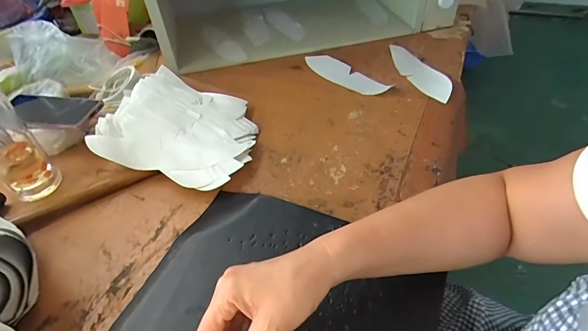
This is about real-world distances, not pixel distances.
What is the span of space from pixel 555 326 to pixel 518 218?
5.04 inches

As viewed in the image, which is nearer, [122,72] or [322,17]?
[122,72]

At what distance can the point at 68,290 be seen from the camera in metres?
0.43

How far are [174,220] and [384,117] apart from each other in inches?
15.06

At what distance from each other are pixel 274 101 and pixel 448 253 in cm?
42.4

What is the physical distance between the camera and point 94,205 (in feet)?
1.69

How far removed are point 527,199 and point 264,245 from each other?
0.28 meters

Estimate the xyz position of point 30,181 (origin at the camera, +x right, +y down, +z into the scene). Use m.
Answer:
(-0.408, 0.025, 0.552)

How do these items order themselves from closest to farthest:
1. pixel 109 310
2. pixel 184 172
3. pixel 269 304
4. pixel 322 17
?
pixel 269 304 < pixel 109 310 < pixel 184 172 < pixel 322 17

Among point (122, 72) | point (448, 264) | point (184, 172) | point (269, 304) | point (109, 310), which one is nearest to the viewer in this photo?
point (269, 304)

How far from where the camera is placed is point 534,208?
320 millimetres

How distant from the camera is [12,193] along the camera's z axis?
1.719ft

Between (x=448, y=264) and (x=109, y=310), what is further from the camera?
(x=109, y=310)

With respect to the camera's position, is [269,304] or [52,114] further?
[52,114]

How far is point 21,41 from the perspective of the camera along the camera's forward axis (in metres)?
0.61

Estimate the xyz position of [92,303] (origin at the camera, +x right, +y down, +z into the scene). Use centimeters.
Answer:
(-23.6, 16.0, 41.6)

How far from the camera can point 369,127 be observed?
0.61m

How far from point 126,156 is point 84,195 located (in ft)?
0.26

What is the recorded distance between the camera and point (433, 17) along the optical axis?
2.560 feet

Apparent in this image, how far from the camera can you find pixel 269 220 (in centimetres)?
46.5

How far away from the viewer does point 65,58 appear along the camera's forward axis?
64.8cm

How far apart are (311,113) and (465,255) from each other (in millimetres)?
369

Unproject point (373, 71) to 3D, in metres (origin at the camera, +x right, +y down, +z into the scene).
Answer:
(0.167, -0.197, 0.747)
